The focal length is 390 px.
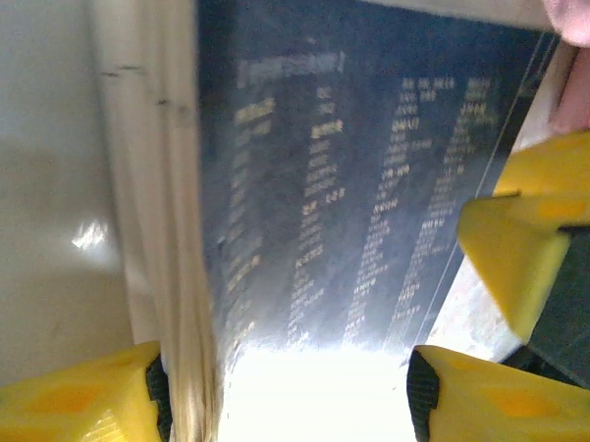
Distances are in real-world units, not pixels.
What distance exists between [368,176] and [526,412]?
0.06m

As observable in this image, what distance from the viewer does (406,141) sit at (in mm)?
103

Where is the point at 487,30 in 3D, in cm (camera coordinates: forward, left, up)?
(10.0, -5.0, 4.9)

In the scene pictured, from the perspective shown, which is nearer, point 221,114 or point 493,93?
point 221,114

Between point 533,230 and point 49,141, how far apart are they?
0.11m

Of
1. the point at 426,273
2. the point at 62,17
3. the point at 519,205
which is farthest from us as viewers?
the point at 426,273

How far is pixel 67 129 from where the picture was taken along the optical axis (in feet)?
0.22

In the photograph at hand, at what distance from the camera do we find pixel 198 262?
8.4 centimetres

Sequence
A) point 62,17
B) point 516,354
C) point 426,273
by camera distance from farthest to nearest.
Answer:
point 516,354 > point 426,273 > point 62,17

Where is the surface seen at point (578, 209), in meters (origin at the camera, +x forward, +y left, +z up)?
(0.096, -0.071, 0.003)

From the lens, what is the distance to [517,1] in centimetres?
11.6

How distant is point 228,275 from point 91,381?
0.03 metres

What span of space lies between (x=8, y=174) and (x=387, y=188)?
86mm

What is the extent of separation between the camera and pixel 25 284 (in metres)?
0.07

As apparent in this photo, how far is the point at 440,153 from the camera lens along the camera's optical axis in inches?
4.46

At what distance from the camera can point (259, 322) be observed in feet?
0.34

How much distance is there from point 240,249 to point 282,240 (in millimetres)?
12

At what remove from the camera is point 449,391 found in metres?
0.07

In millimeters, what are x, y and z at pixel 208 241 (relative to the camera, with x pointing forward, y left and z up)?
(82, 18, -4)

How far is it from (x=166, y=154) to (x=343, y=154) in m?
0.04

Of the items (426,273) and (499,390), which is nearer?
(499,390)

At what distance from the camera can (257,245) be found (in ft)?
0.30

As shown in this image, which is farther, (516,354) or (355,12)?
(516,354)
